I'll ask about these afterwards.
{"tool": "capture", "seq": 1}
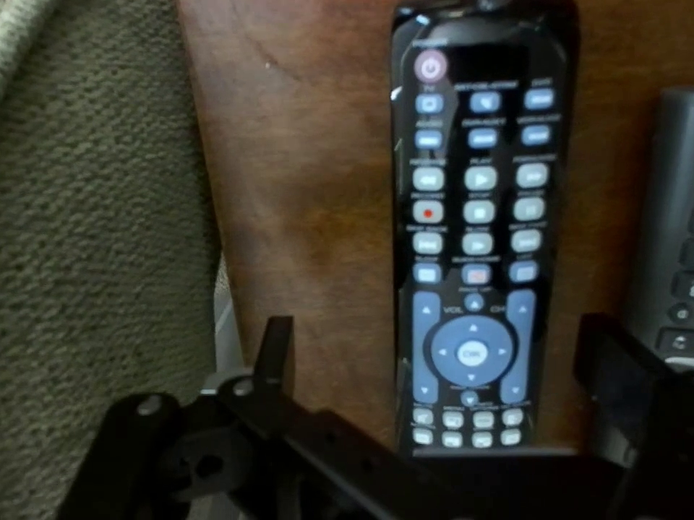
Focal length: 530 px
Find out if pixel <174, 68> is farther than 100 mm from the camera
Yes
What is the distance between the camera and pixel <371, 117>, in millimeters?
Approximately 171 mm.
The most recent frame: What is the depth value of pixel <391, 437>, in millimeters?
Somewhere near 220 mm.
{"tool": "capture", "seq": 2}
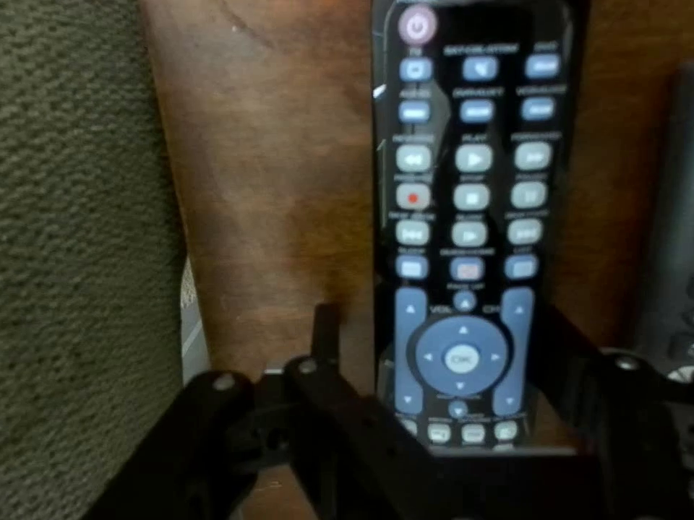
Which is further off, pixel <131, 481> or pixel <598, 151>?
The farther one is pixel <598, 151>.
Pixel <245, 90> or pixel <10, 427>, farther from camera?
Looks like pixel <245, 90>.
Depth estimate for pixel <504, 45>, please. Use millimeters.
I'd estimate 118 mm.
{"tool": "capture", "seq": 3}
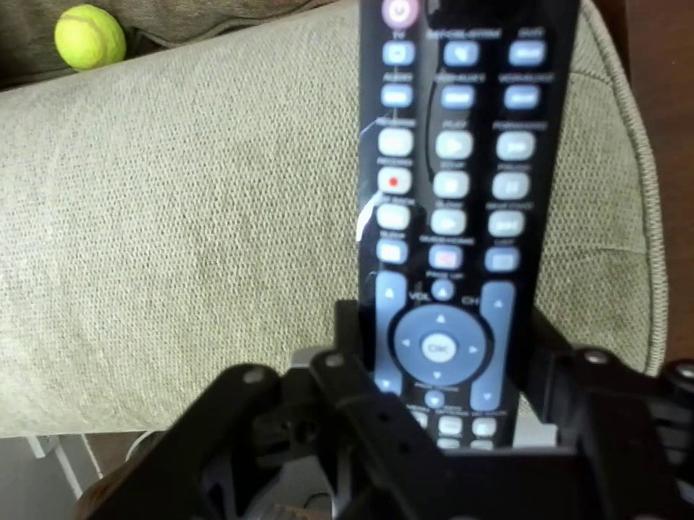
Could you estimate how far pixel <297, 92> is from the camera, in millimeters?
Approximately 317 mm.
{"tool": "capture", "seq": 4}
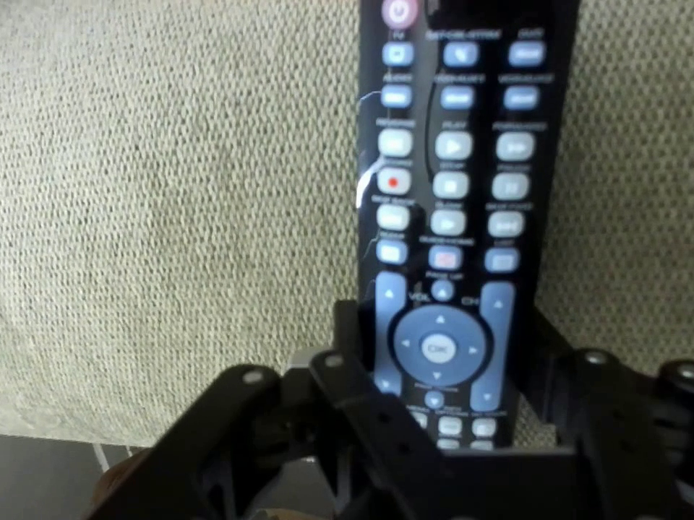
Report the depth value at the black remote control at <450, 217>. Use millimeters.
Roughly 135 mm from the viewpoint.
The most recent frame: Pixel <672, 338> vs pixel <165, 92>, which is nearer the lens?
Pixel <672, 338>, I think.
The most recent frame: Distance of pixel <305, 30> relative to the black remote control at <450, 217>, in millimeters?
About 98 mm apart.
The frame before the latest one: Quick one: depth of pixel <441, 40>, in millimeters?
Roughly 120 mm.
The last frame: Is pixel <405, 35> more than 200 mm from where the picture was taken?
No
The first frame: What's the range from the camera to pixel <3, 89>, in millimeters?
Looks like 115 mm.
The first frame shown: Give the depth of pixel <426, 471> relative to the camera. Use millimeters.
79 mm or so.
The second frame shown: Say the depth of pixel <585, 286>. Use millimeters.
Close to 168 mm.
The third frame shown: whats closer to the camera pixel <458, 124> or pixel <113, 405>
That's pixel <458, 124>.
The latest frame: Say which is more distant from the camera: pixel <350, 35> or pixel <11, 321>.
Pixel <11, 321> lies farther out.
